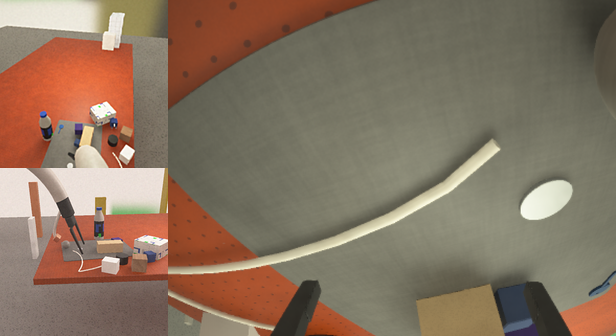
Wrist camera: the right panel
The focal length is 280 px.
Distance the end effector must still advance to draw level with the box at 461,332 in centimeters? ~1.9 centimeters
Is the gripper pointing at the box at 461,332 tightly enough, meaning within 2.8 centimeters? Write 1 for yes and 0 for no. 0
Please say if the coin is on the left or right of the tool. Right
Give the lateral move that would center the gripper on the cube at 512,308. [centimeters] Right: 6.0 centimeters
image from the wrist: is it up or down to get on the cube at 512,308 Down
